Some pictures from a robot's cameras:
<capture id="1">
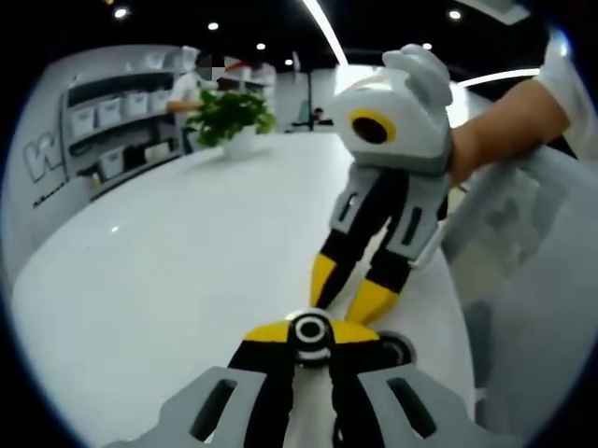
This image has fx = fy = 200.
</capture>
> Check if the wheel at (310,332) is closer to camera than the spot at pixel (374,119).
no
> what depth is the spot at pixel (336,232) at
15.5 cm
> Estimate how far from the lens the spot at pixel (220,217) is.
30.1 cm
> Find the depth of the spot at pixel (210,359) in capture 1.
11.3 cm
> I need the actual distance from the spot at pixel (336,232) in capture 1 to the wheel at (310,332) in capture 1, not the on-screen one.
7.8 cm
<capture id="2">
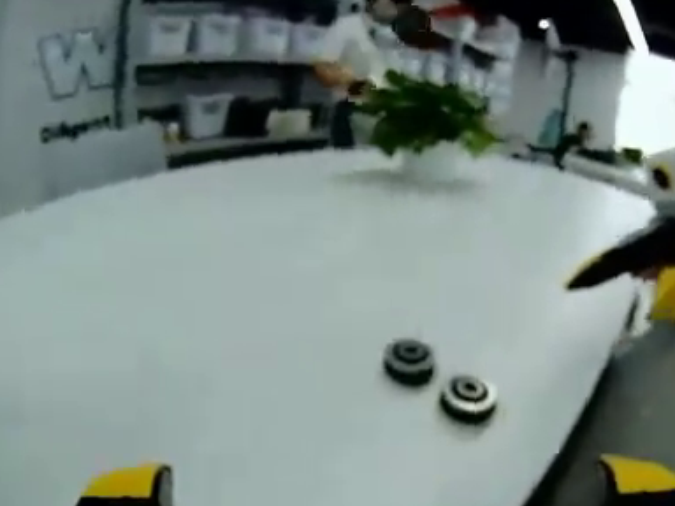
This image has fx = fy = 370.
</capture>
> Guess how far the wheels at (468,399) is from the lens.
24.6 cm
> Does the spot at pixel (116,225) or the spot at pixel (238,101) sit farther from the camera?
the spot at pixel (238,101)
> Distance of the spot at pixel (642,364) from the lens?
25.4 cm
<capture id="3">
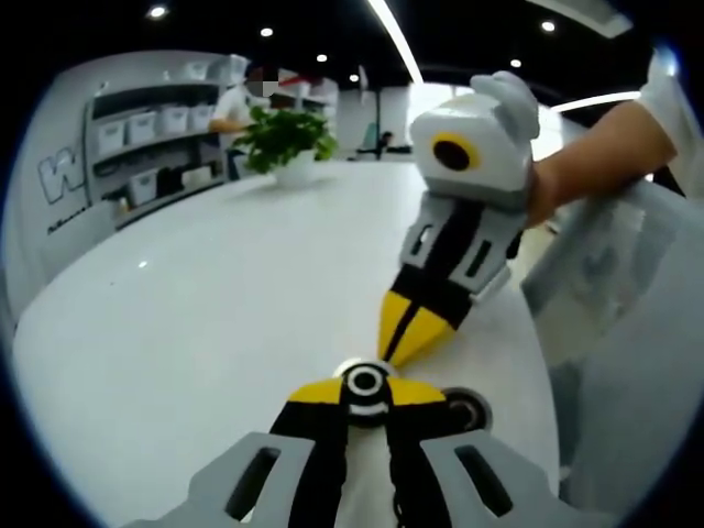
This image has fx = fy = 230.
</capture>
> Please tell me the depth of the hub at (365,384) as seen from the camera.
12.4 cm
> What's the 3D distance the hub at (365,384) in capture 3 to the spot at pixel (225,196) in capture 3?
87.3 cm
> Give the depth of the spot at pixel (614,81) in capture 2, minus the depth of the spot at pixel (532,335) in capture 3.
341.1 cm
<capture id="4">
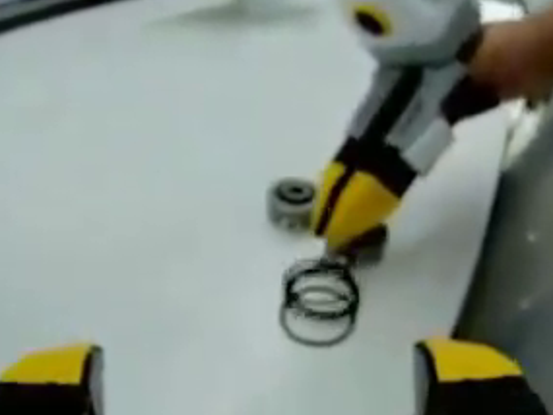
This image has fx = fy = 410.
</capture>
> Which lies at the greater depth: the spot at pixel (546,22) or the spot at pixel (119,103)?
the spot at pixel (119,103)
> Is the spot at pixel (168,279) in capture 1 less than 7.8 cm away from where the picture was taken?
no
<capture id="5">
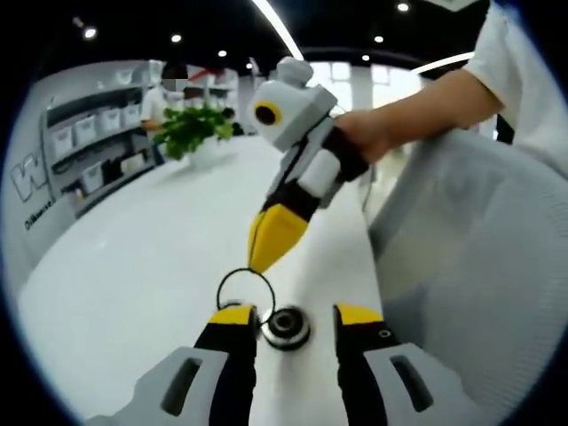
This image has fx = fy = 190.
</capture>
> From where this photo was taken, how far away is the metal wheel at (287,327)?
14.3 cm
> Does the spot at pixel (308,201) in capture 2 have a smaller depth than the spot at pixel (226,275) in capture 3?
no
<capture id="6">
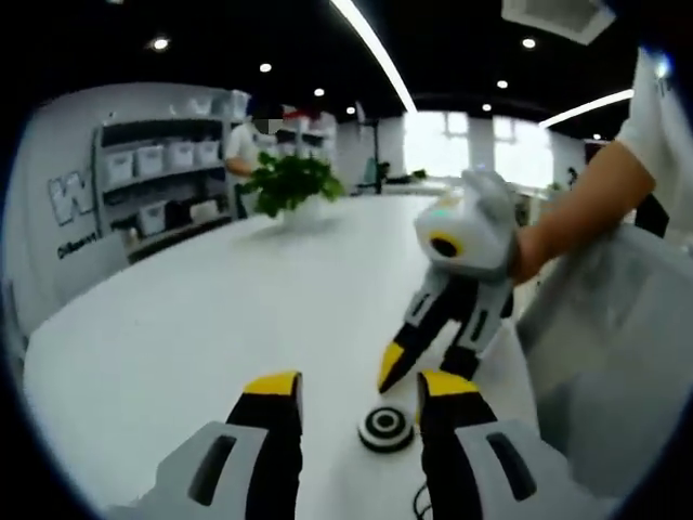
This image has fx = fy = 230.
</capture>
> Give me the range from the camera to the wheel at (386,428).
13.8 cm
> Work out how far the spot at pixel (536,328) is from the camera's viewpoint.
22.2 cm
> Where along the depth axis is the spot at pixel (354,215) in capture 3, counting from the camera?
44.8 cm
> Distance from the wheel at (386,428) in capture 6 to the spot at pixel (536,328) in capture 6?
23.1 cm
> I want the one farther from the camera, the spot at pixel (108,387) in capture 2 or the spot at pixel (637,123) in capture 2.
the spot at pixel (637,123) in capture 2
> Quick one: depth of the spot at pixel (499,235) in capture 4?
32.9 cm
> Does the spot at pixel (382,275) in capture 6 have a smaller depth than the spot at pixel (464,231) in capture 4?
no
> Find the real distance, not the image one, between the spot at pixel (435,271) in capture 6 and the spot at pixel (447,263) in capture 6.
3.1 cm
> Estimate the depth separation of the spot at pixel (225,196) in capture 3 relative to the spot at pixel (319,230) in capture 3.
36.1 cm
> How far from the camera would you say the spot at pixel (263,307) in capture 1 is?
15.9 cm
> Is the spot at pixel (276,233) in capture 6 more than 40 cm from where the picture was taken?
yes
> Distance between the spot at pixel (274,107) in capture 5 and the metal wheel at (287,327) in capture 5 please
19.3 cm
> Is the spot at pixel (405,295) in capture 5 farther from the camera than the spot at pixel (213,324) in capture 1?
yes
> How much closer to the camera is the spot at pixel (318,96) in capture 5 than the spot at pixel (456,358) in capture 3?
2.1 cm
